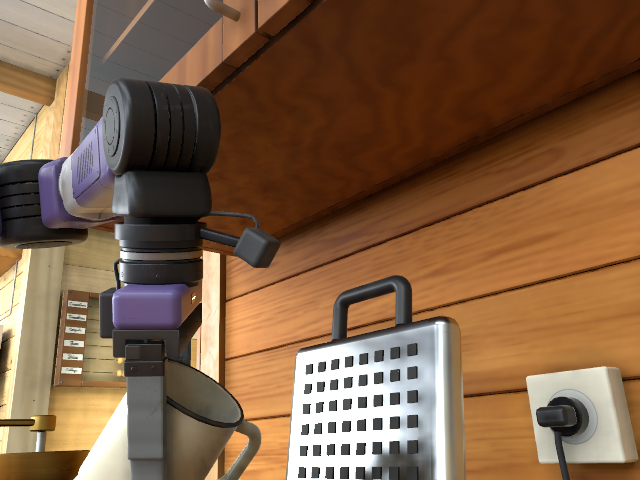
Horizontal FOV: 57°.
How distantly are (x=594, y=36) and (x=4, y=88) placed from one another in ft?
7.627

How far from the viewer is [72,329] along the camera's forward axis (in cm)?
221.2

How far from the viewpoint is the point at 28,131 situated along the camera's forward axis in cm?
272.3

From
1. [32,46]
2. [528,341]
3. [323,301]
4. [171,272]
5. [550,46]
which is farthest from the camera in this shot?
[32,46]

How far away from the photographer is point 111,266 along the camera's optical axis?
243.5 cm

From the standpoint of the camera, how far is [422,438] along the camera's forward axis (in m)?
0.473

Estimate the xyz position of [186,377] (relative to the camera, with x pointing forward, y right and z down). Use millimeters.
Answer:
(511, -116, 120)

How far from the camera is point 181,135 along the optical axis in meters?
0.429

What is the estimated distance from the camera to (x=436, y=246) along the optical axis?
756 millimetres

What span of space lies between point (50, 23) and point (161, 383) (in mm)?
2087

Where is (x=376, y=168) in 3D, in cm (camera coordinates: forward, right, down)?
(78.5, 7.6, -9.6)

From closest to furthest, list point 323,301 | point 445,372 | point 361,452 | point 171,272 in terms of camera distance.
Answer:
point 171,272 → point 445,372 → point 361,452 → point 323,301

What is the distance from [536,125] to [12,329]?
221.8cm

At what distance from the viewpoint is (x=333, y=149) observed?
72.9cm

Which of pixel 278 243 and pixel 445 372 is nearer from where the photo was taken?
pixel 278 243

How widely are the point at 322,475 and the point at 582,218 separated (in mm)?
371

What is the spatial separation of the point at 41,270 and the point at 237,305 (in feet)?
4.802

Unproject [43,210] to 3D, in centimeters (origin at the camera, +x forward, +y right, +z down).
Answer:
(64.8, -30.5, -3.3)

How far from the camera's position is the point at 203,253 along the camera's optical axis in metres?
1.198

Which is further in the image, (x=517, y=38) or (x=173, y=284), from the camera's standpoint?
(x=517, y=38)

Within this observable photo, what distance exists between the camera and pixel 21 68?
2.325 metres

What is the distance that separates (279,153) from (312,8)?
0.256 m
